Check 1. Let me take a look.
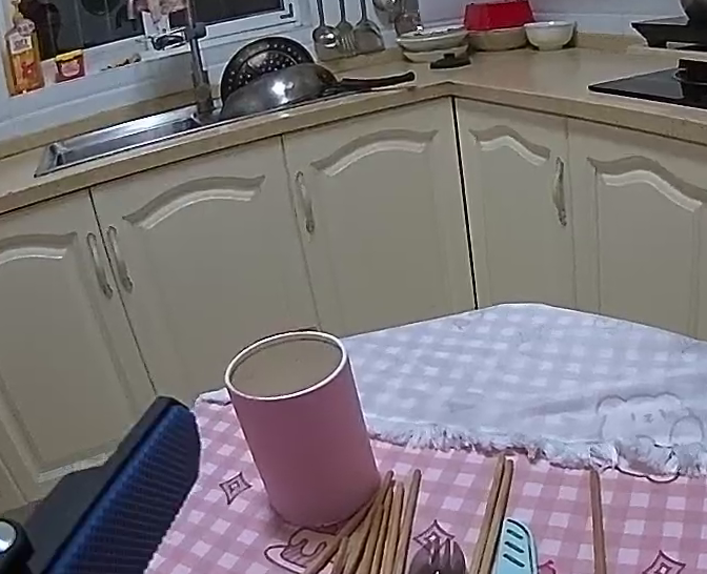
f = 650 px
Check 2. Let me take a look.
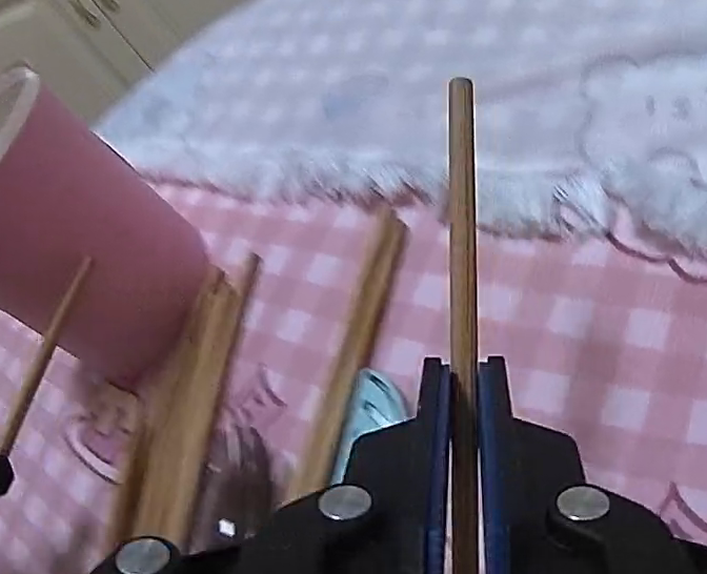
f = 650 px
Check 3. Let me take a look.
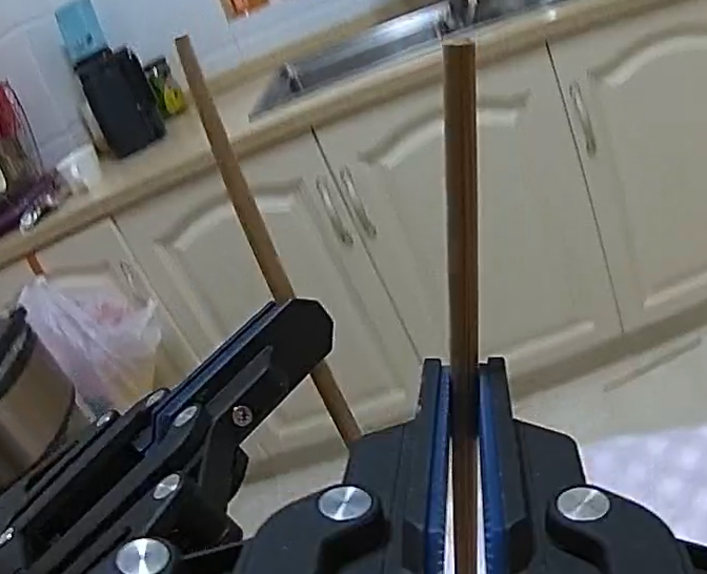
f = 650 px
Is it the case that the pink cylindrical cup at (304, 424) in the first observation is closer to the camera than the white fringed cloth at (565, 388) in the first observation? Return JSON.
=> {"value": true}
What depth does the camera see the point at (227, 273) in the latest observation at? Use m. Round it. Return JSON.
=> {"value_m": 1.3}
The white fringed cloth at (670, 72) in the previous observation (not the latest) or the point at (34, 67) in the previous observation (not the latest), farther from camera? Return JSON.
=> {"value": "point at (34, 67) in the previous observation (not the latest)"}
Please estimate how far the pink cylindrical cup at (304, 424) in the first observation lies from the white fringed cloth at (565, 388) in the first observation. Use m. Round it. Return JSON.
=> {"value_m": 0.2}
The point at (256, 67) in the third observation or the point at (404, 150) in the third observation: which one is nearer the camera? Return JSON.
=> {"value": "point at (404, 150) in the third observation"}
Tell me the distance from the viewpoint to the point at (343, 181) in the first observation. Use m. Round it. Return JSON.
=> {"value_m": 1.5}
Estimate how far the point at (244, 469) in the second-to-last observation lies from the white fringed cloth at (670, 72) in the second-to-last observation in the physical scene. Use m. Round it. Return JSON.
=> {"value_m": 0.2}
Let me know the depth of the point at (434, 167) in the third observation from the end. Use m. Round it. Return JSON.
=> {"value_m": 1.6}
